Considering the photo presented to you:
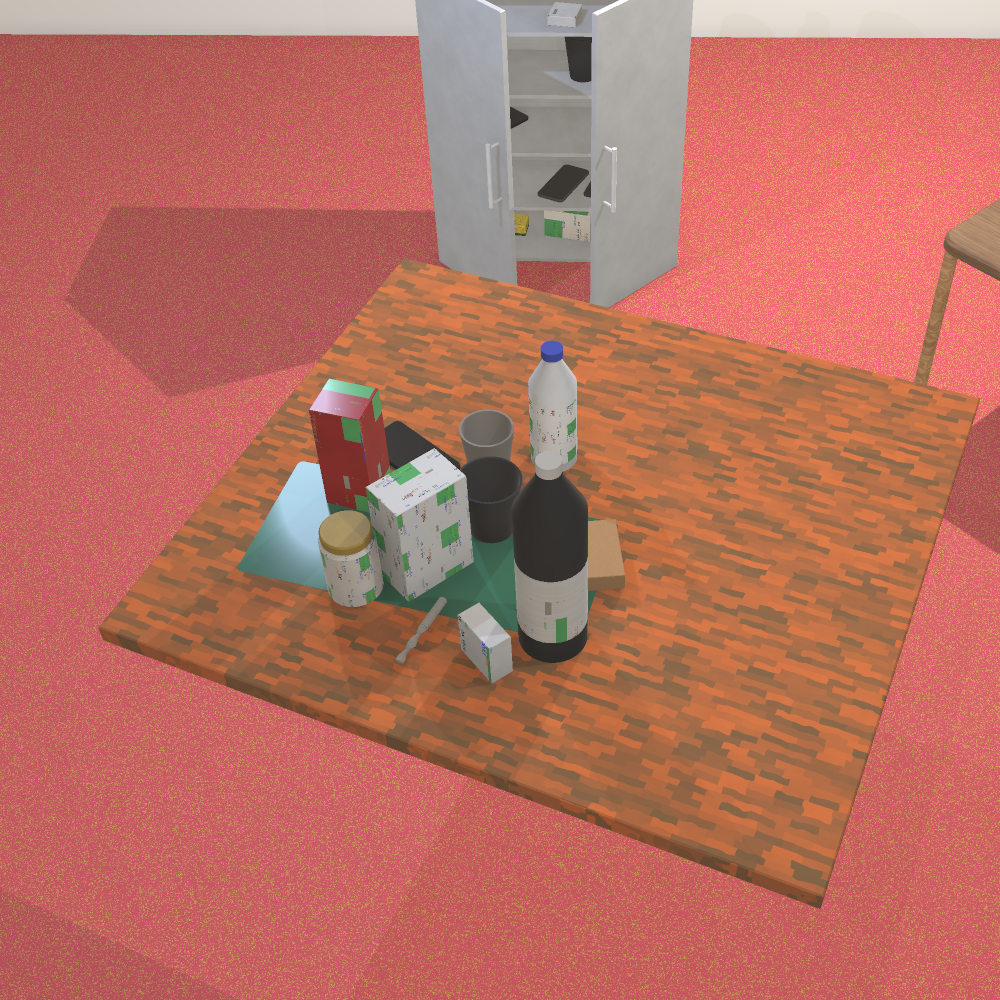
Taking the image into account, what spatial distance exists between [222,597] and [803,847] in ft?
2.63

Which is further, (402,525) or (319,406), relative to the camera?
(319,406)

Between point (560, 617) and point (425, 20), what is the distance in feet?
6.07

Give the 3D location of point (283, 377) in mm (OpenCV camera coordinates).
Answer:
(-516, -292, 3202)

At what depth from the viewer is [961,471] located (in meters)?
2.89

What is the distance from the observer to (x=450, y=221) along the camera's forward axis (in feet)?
10.99

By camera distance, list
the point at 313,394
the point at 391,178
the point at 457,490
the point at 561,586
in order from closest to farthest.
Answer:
the point at 561,586 → the point at 457,490 → the point at 313,394 → the point at 391,178

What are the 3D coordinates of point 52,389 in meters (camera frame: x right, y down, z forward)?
(-1.068, -0.264, 3.208)

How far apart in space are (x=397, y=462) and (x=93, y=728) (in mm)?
986

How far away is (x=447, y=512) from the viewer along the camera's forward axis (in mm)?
1698

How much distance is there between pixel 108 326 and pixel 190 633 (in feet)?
6.02

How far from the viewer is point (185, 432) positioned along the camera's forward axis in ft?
10.11

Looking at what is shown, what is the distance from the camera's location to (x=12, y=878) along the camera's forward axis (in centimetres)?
231.4

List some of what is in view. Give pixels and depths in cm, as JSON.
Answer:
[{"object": "cup", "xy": [491, 487], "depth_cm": 183.5}, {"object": "box", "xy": [485, 642], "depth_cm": 161.5}]

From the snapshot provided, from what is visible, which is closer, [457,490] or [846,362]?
[457,490]

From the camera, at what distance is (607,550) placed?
1.77 metres

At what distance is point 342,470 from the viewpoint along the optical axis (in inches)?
71.80

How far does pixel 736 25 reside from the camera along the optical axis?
13.859 ft
